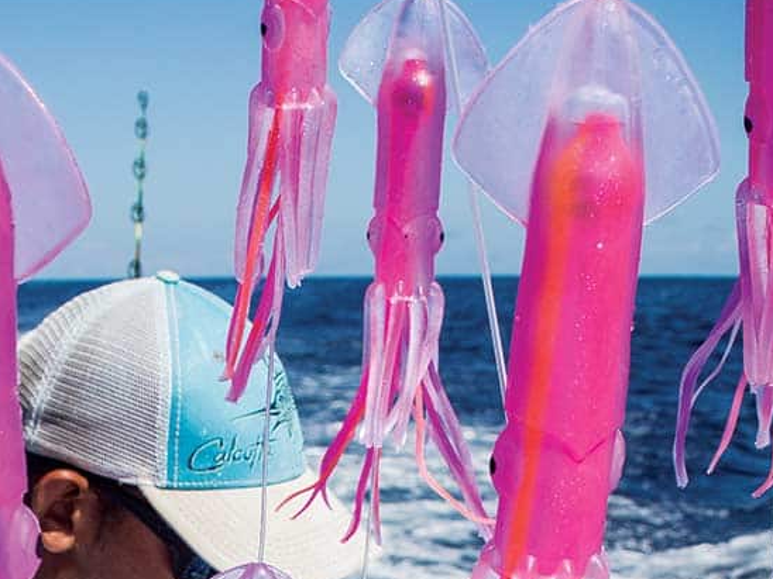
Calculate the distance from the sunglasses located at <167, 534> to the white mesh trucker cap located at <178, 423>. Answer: 0.07 metres.
